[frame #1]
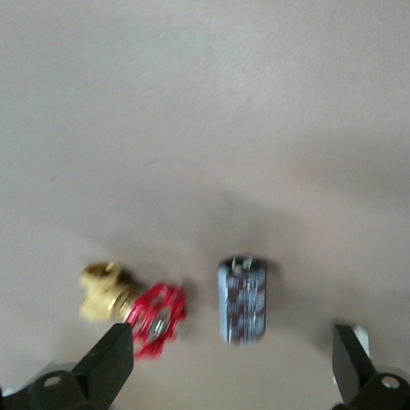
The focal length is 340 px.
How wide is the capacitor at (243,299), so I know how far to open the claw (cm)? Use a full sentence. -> The width of the capacitor at (243,299) is 3.0 centimetres.
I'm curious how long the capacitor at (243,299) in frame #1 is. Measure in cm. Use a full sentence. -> Measured along its longest side, the capacitor at (243,299) in frame #1 is about 5.3 centimetres.
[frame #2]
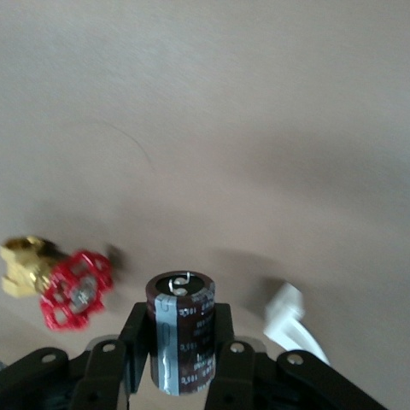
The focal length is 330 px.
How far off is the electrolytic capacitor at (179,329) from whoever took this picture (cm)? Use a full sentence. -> The range from the camera to the electrolytic capacitor at (179,329) is 13.1 centimetres.
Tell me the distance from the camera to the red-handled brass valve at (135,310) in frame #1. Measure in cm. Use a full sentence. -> From where the picture was taken, the red-handled brass valve at (135,310) in frame #1 is about 19.8 centimetres away.
